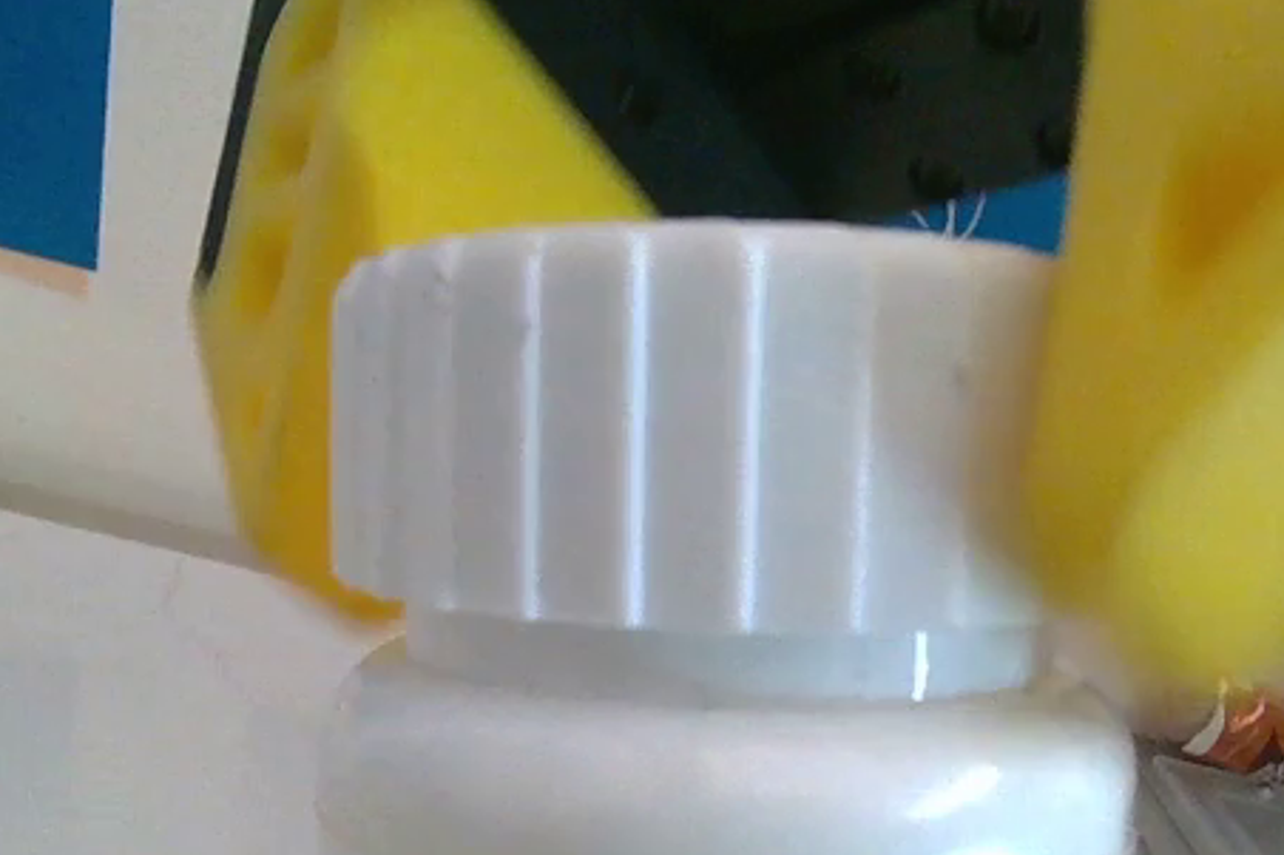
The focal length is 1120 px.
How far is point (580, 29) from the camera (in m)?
0.12
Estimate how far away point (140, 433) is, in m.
0.64
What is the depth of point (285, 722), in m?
0.49
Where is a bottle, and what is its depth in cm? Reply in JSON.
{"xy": [722, 853], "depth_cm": 4.8}
